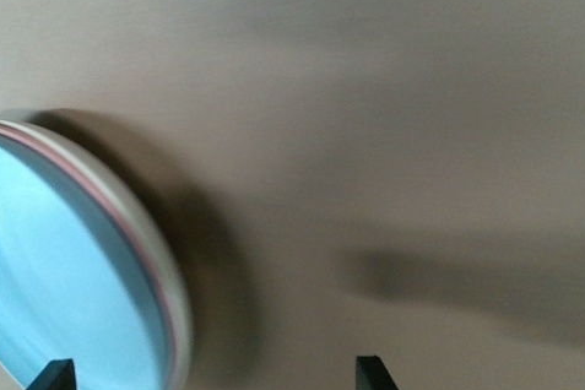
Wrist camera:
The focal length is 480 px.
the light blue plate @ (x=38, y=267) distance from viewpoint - 0.301 m
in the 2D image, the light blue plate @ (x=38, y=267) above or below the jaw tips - above
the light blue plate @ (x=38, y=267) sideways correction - 0.122 m left
